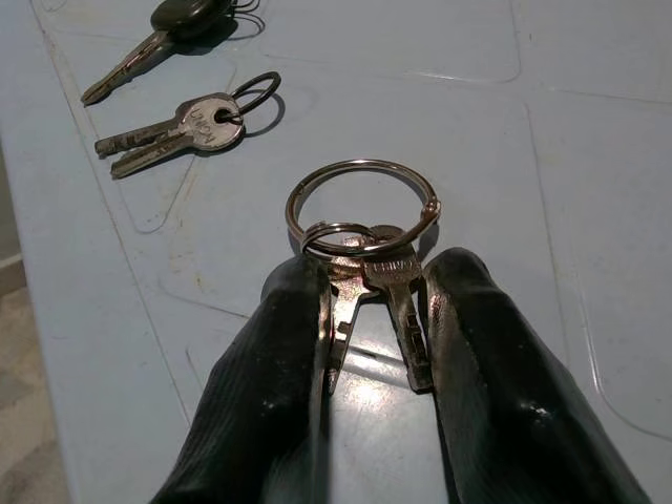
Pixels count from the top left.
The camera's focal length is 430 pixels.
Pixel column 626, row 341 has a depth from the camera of 9.4 centimeters.
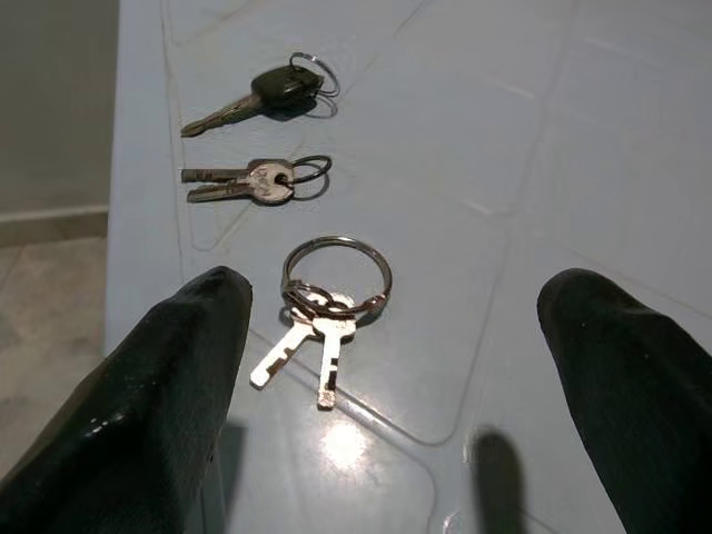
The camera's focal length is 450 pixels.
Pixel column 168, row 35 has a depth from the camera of 27.8 centimeters.
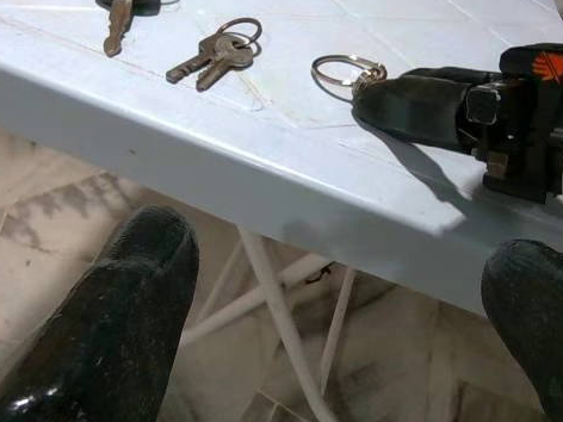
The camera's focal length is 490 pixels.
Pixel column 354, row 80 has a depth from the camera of 26.9 centimeters.
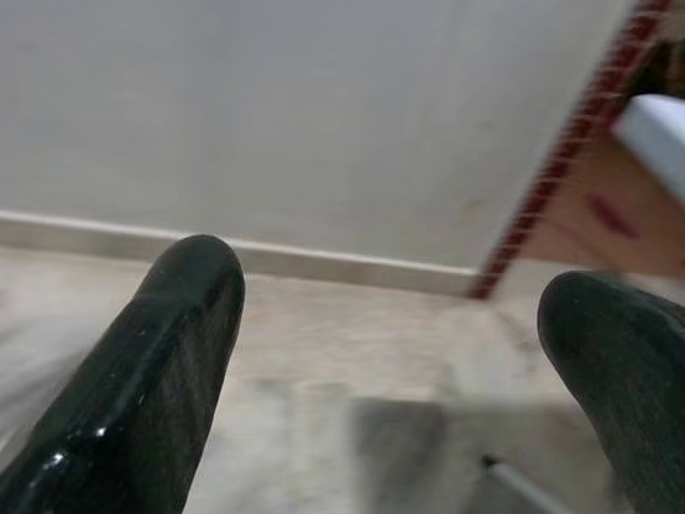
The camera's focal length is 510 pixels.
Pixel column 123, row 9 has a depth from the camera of 80.9 centimeters.
